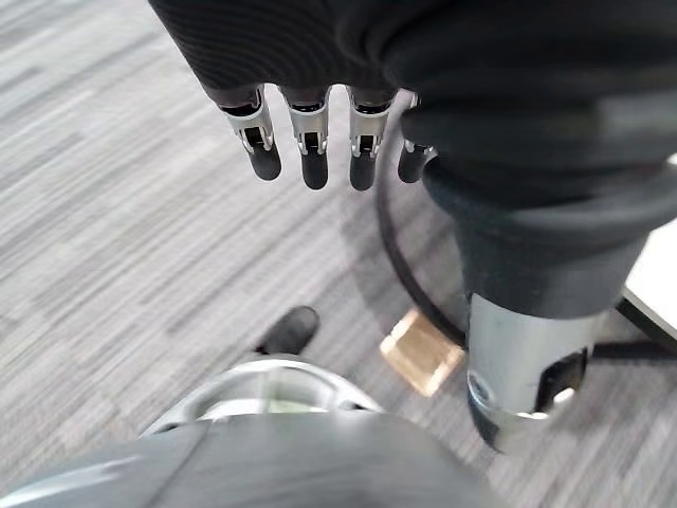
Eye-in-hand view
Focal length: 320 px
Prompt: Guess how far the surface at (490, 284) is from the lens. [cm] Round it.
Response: 9cm

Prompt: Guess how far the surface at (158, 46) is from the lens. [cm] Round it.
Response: 73cm

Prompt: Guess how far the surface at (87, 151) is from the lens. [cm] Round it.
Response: 64cm

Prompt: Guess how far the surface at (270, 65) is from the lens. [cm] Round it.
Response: 8cm

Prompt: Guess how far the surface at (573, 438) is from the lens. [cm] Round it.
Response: 56cm

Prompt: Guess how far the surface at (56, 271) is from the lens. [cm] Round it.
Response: 56cm

